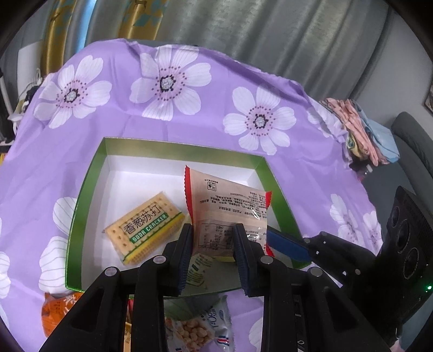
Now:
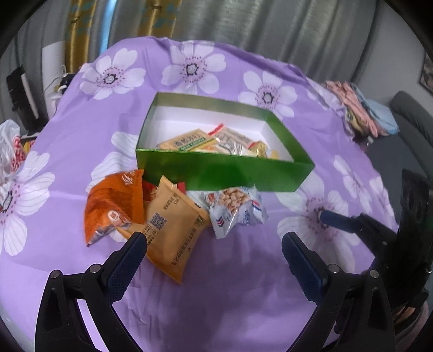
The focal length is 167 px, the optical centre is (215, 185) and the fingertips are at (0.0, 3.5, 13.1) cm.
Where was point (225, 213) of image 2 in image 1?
[184, 349]
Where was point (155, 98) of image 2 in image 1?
[102, 145]
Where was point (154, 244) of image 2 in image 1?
out of view
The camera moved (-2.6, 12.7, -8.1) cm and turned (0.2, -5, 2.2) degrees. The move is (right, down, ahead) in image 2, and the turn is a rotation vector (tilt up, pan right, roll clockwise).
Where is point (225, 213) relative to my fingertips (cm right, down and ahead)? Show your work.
Same point in image 1: (184, 349)
Lens distortion: too large to triangulate
Depth: about 18.2 cm
Right of the camera = (x - centre x) * depth / focal length = (225 - 215) * 18.2 / 167 = 1.1 cm
Down from the camera = (y - centre y) * depth / focal length = (213 - 185) * 18.2 / 167 = 3.1 cm
From the fingertips = (right, down, depth) - fingertips = (1.1, 3.1, 18.2) - (0.0, 3.5, 13.1) = (1.1, -0.4, 5.1) cm
If I closed now, would that point be between the fingertips? no
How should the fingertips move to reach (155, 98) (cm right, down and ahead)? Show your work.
Same point in image 1: (102, 145)
Lens distortion: too large to triangulate
Depth: about 27.1 cm
Right of the camera: about -11.3 cm
Down from the camera: about -16.4 cm
From the fingertips = (right, down, depth) - fingertips = (-11.3, -16.4, 27.1) - (0.0, 3.5, 13.1) = (-11.3, -19.9, 14.0) cm
If I closed now, would that point be between the fingertips? no
